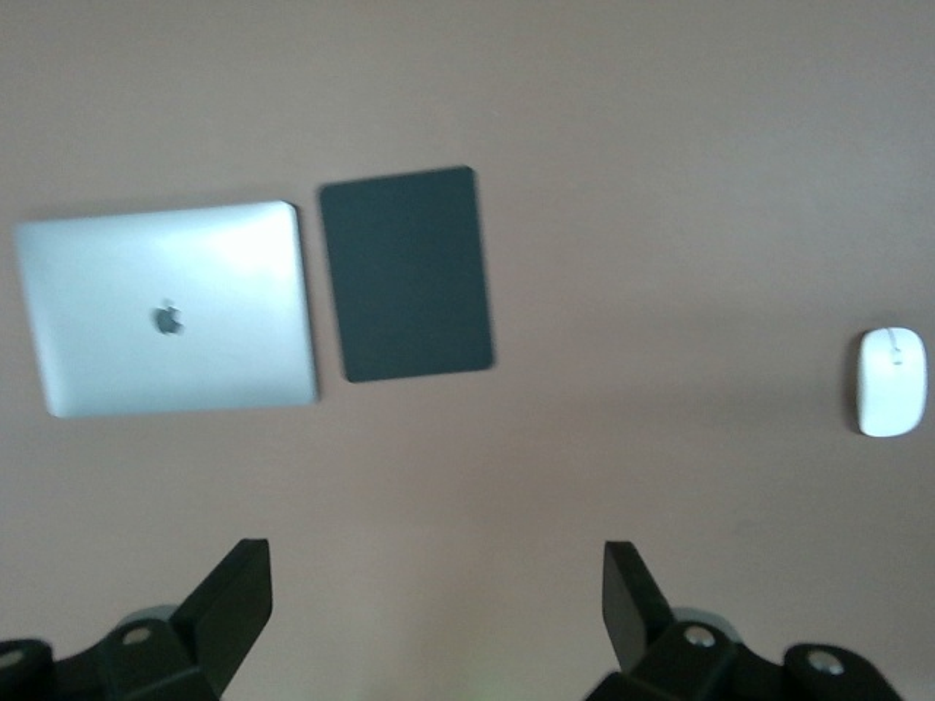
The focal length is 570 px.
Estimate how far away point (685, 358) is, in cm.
58.8
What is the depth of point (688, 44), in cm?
53.7
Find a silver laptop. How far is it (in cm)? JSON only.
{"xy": [164, 310], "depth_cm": 59.8}
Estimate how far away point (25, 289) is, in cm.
60.6
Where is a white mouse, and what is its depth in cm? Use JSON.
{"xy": [891, 365], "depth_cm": 55.5}
